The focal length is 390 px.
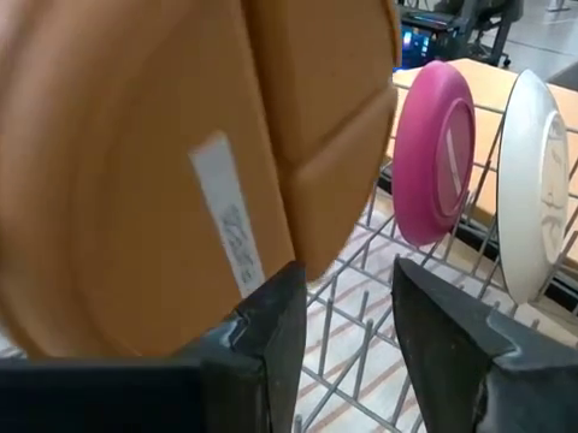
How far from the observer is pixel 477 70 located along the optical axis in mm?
1065

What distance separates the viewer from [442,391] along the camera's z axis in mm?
73

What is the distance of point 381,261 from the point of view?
469 mm

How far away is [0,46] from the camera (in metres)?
0.069

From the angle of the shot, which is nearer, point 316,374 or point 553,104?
point 553,104

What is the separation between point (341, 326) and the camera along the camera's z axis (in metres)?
0.398

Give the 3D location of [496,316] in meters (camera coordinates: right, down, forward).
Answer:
(0.038, 0.018, 0.068)

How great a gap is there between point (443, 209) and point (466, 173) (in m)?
0.078

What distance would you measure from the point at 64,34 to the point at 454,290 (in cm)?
9.0

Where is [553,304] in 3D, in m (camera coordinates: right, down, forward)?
(0.297, 0.100, 0.412)

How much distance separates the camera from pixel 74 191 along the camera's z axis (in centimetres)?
7.9

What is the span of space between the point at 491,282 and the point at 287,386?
1.429ft

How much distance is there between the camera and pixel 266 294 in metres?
0.082

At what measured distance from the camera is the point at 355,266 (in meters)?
0.462

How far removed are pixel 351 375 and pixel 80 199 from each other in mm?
330

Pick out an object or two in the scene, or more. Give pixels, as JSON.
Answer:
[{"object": "white sticker", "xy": [226, 217]}]

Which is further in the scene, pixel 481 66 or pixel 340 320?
pixel 481 66

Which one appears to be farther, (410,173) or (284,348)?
(410,173)
